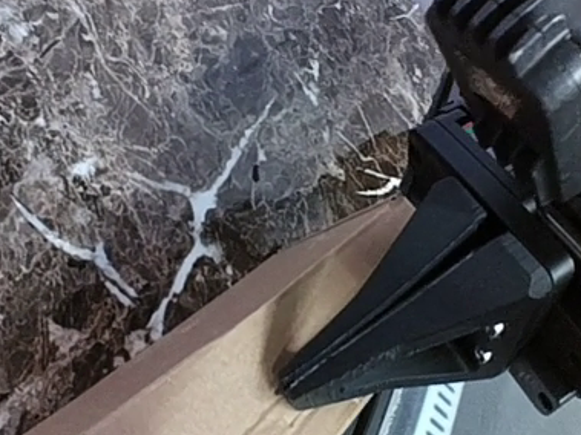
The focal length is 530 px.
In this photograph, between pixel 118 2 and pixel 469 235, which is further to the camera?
pixel 118 2

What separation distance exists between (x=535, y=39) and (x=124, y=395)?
0.127 meters

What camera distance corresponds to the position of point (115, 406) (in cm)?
12.6

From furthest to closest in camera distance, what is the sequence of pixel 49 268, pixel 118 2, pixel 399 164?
pixel 399 164, pixel 118 2, pixel 49 268

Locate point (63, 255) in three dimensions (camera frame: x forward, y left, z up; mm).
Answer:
(216, 99, -17)

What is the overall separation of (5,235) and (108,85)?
0.326 feet

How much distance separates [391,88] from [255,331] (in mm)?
338

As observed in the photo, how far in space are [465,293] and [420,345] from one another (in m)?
0.019

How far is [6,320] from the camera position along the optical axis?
19.0 centimetres

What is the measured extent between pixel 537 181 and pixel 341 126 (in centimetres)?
28.2

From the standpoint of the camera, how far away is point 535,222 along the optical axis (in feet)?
0.450

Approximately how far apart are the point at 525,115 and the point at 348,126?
0.982ft

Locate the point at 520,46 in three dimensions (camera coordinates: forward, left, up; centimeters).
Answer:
(7.5, -3.7, 2.7)

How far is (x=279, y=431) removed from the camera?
14.7cm

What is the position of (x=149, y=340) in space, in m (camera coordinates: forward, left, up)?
(0.230, 0.064, -0.056)

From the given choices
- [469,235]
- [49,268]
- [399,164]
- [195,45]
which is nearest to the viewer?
[469,235]

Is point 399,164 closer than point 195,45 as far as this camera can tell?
No

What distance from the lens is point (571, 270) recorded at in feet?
0.426

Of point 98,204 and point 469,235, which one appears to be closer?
point 469,235

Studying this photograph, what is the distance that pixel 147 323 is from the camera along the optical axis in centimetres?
23.3

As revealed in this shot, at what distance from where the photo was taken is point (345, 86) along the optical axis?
39.8 cm

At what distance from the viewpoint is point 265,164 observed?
315 millimetres

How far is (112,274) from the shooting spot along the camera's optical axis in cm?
22.9
